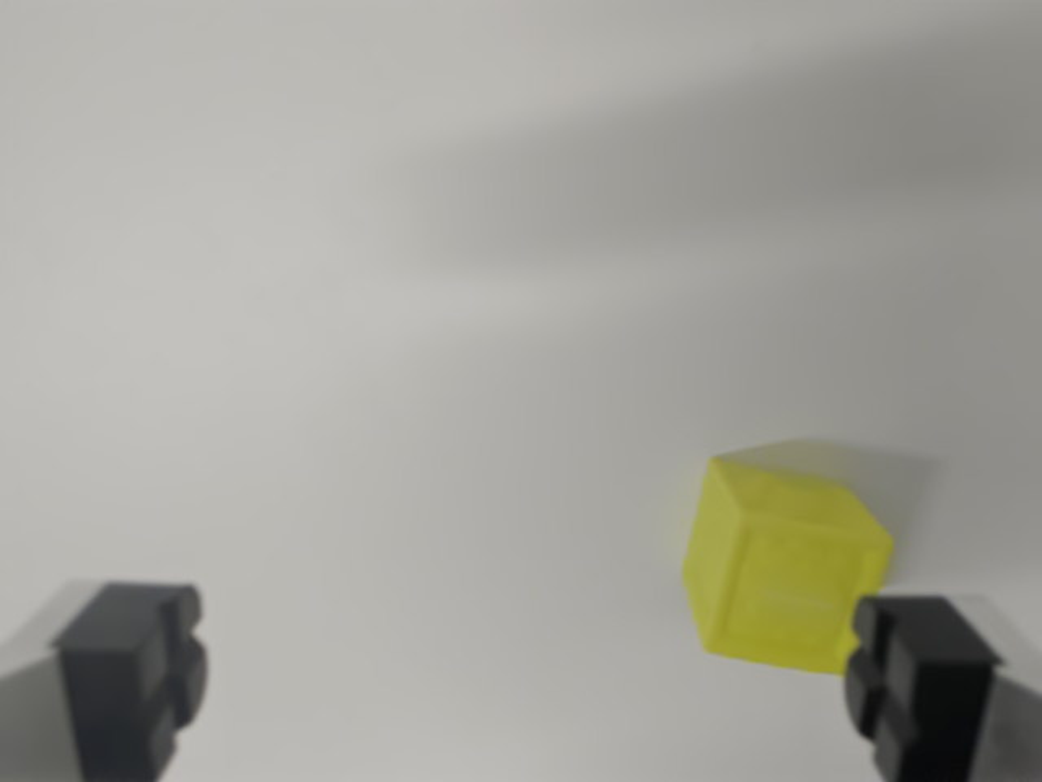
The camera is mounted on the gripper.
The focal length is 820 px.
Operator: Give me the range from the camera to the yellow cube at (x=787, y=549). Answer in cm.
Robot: 28.5cm
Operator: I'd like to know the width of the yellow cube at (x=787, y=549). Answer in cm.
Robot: 7.2cm
